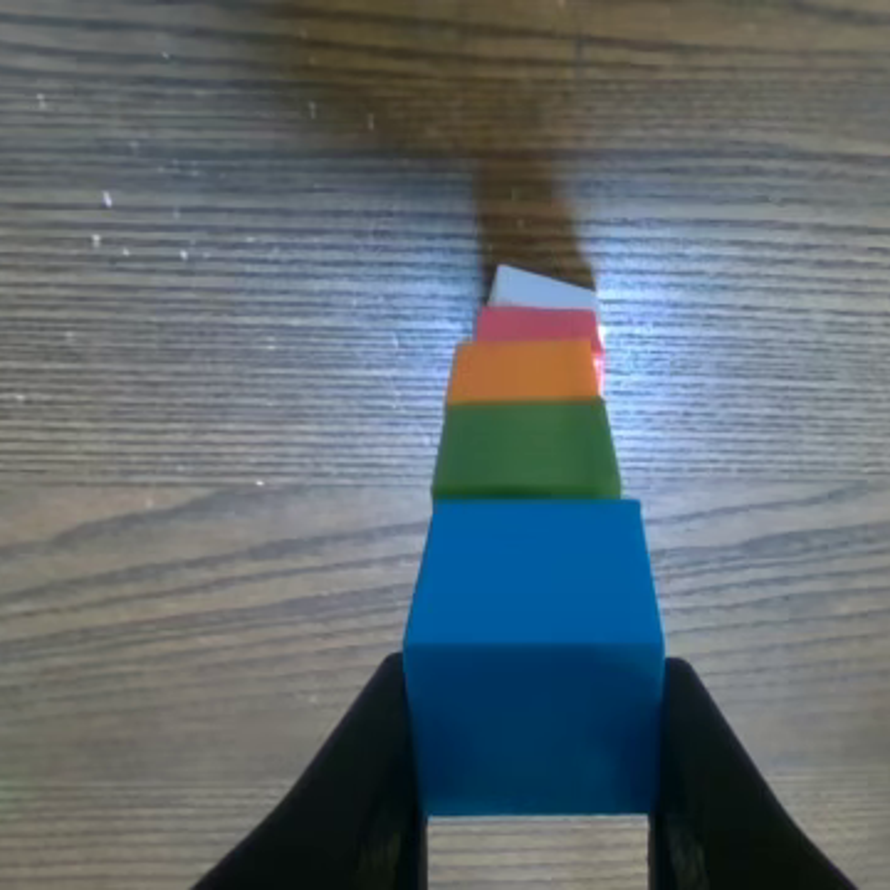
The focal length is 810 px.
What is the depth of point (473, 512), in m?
0.10
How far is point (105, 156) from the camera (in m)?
0.18
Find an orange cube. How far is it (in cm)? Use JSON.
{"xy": [527, 369], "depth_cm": 13.8}
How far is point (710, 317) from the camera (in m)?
0.21
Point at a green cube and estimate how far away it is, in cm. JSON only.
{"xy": [527, 448], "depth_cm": 12.1}
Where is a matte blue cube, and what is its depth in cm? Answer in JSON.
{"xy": [532, 644], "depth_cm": 8.0}
